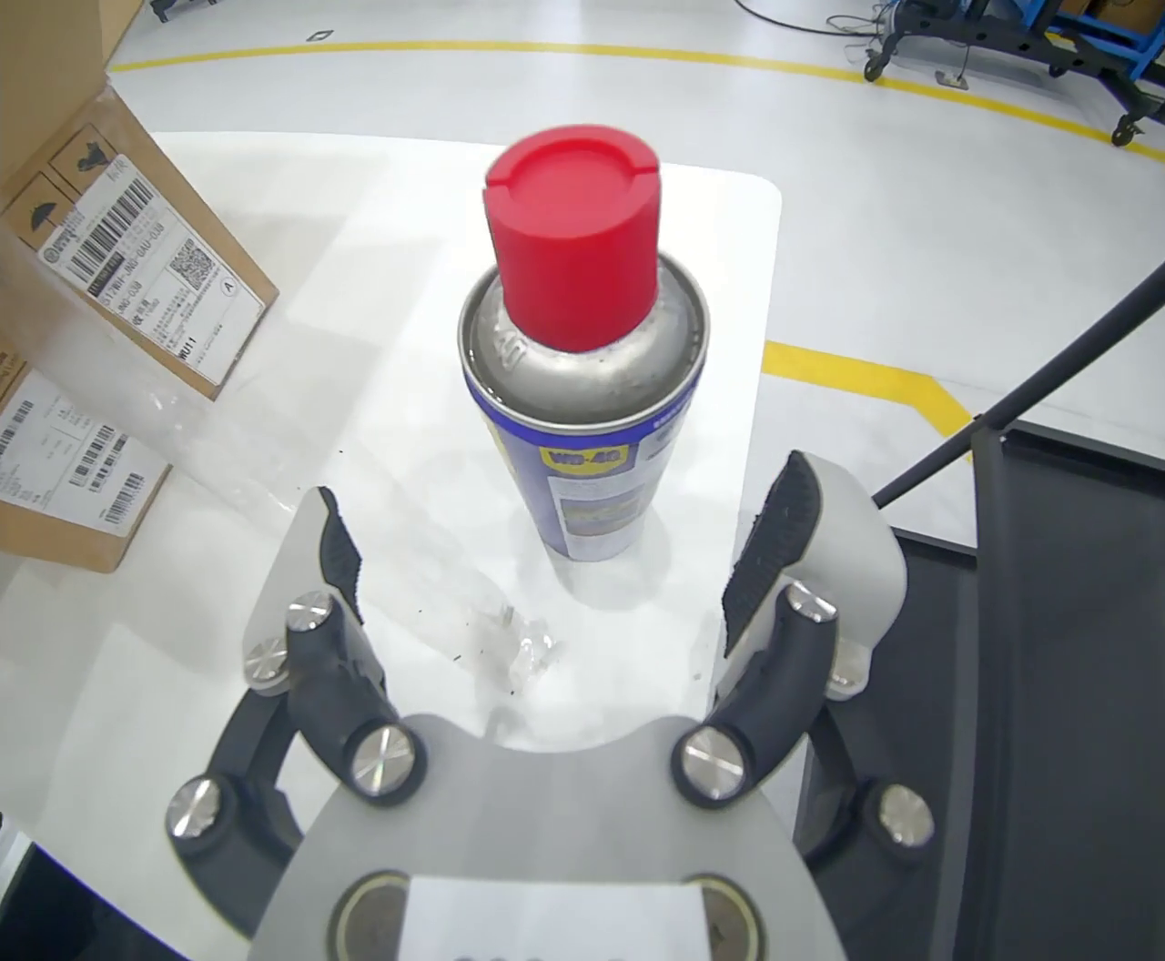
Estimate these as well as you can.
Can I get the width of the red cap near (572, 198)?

3.0 cm

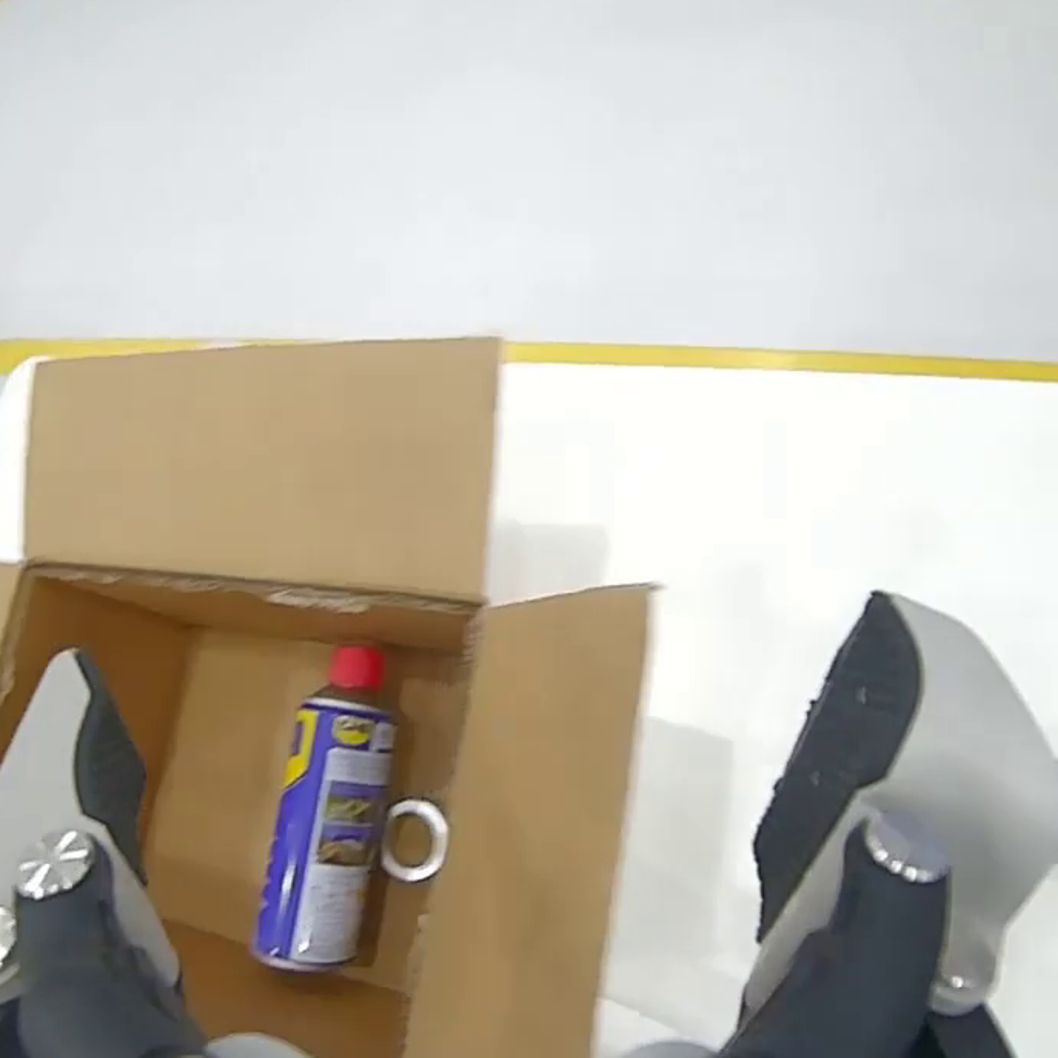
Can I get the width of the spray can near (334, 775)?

6.5 cm

